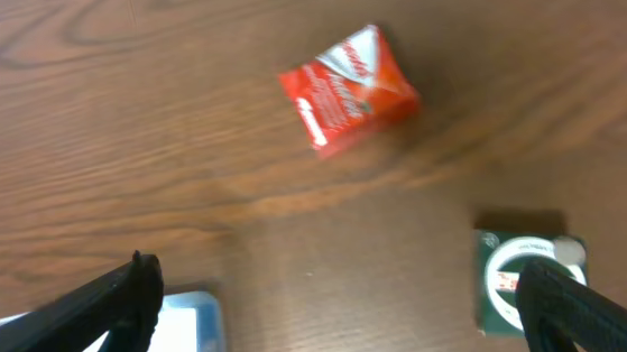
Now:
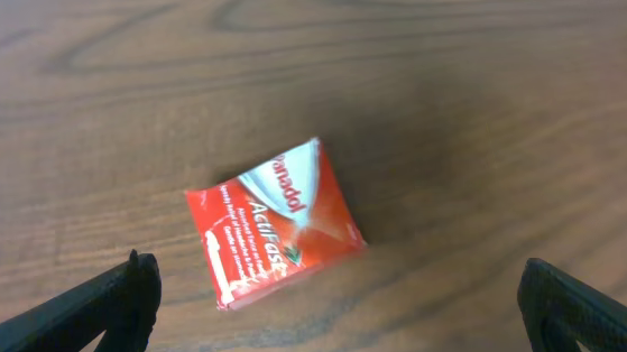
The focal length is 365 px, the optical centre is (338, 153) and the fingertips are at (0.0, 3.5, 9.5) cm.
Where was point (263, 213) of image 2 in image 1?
[339, 81]
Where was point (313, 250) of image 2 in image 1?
[380, 102]
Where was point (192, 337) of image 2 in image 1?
[294, 182]
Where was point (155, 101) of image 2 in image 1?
[238, 20]
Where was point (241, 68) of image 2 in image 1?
out of view
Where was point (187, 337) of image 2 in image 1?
[291, 183]
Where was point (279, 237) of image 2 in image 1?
[354, 95]
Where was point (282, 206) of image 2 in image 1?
[352, 74]
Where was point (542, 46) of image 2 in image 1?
out of view
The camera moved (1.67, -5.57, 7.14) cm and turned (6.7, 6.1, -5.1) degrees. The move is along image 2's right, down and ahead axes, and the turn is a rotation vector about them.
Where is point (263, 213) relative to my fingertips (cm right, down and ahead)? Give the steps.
Same point in image 1: (339, 81)
Lens distortion: small
Corrected for the turn = (339, 81) rotated by (-6.7, -6.1, 5.1) degrees = (305, 123)
Disparity in y = 123 − 213 = -90 px
Pixels from centre = 123 − 153 = -30 px
Depth = (focal length × move down − pixels from centre × move ahead) ÷ disparity = (365 × (-5.57) − (-30) × 7.14) ÷ (-90) = (-2033.05 − (-214.2)) ÷ (-90) = -1818.85 ÷ (-90) = 20.2 cm
Right of the camera = (x − centre x) × depth ÷ focal length = (263 − 338) × 20.2 ÷ 365 = -4.2 cm
Down from the camera = (y − centre y) × depth ÷ focal length = (213 − 153) × 20.2 ÷ 365 = 3.3 cm
Offset = (right, down, depth) − fingertips = (-4.2, 3.3, 20.2) − (0.0, 3.5, 9.5) = (-4.2, -0.2, 10.7) cm
If I closed now, would that point be between the fingertips? no
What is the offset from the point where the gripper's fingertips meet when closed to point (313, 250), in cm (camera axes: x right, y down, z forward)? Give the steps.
Same point in image 1: (380, 102)
Lens distortion: small
Corrected for the turn = (380, 102) rotated by (-6.7, -6.1, 5.1) degrees = (343, 147)
Disparity in y = 147 − 250 = -103 px
Pixels from centre = 147 − 153 = -6 px
Depth = (focal length × move down − pixels from centre × move ahead) ÷ disparity = (365 × (-5.57) − (-6) × 7.14) ÷ (-103) = (-2033.05 − (-42.84)) ÷ (-103) = -1990.21 ÷ (-103) = 19.3 cm
Right of the camera = (x − centre x) × depth ÷ focal length = (313 − 338) × 19.3 ÷ 365 = -1.3 cm
Down from the camera = (y − centre y) × depth ÷ focal length = (250 − 153) × 19.3 ÷ 365 = 5.1 cm
Offset = (right, down, depth) − fingertips = (-1.3, 5.1, 19.3) − (0.0, 3.5, 9.5) = (-1.3, 1.6, 9.8) cm
If I closed now, would that point be between the fingertips? no
